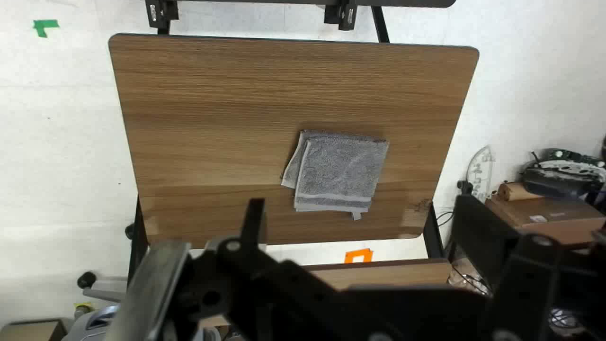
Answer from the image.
What is the depth value of the grey towel at 341,167?
=> ~72.1 cm
Judge whether the brown tabletop at 204,119 lies more than 200 cm away from the camera.
=> No
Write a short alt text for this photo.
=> A folded cloth lies on a wood-grain tabletop, seen from above with dark robot parts in the foreground.
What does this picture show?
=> It shows an overhead view of a wooden table with a folded grey towel on it, a pale floor around it, and black gripper parts along the bottom edge.
how far is it the brown tabletop at 204,119 to the grey towel at 341,167
=> ~28.7 cm
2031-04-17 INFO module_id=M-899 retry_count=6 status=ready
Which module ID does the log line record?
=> The log line records module ID M-899.
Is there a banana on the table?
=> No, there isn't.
